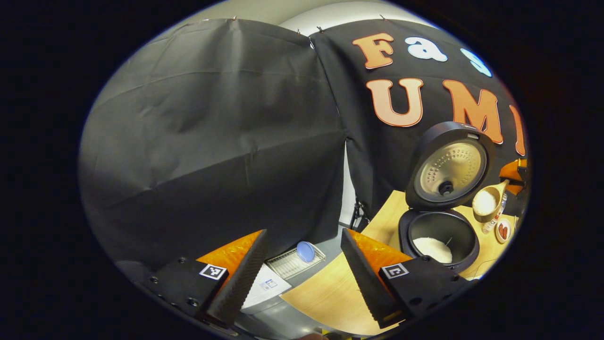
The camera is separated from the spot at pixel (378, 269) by 67 mm.
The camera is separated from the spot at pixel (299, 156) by 684 mm.
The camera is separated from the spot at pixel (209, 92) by 378 mm.
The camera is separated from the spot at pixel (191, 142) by 368 mm.
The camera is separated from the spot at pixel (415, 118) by 548 mm.
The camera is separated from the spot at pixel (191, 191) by 375 mm.
